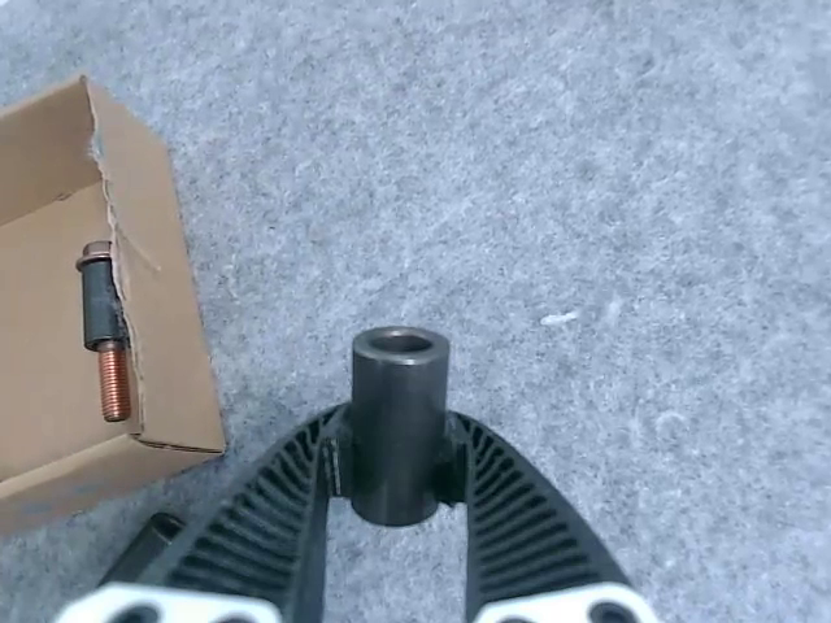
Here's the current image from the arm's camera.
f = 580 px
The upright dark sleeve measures 2 centimetres across.
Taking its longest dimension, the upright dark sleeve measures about 4 centimetres.
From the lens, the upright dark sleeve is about 11 centimetres away.
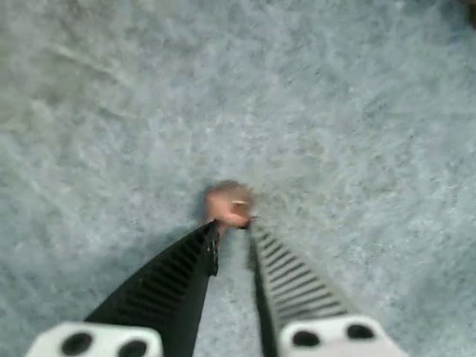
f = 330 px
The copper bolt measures 2 centimetres across.
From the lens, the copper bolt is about 12 centimetres away.
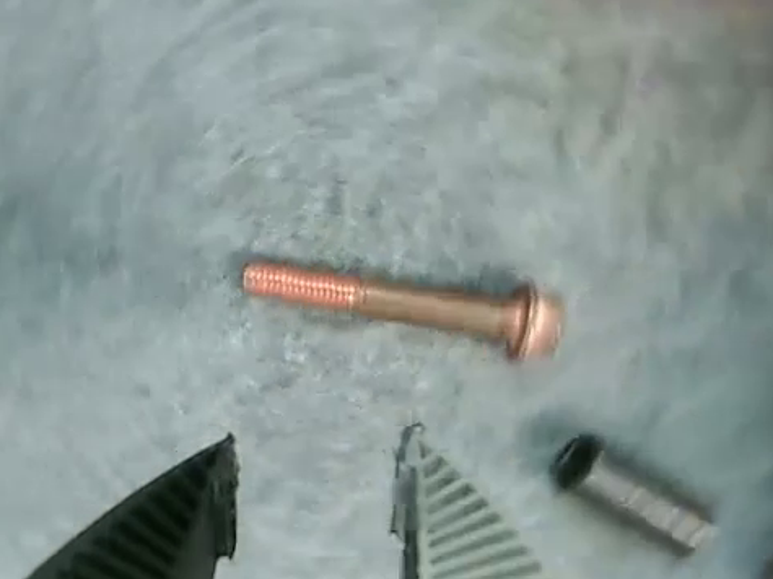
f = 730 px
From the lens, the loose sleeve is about 17 centimetres away.
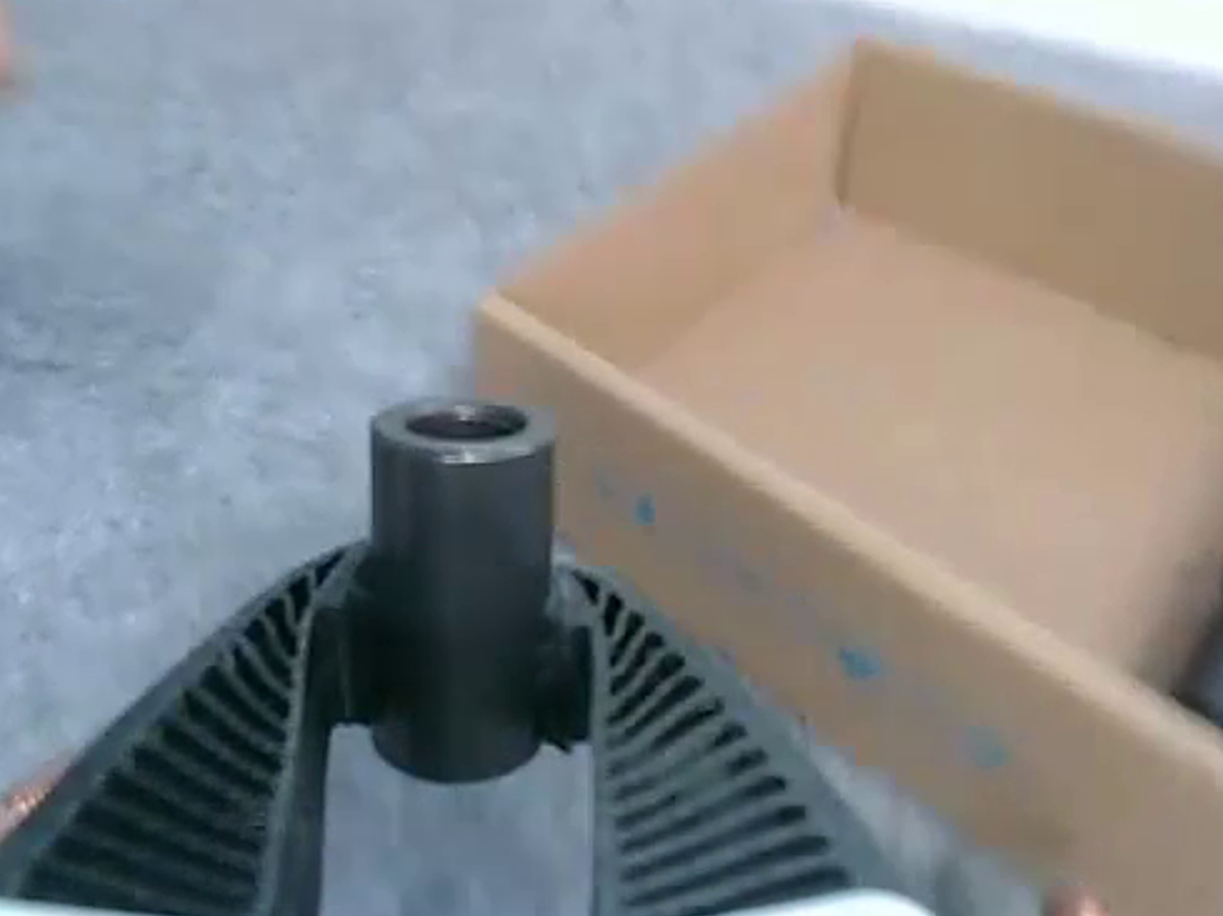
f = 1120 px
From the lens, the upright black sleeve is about 11 centimetres away.
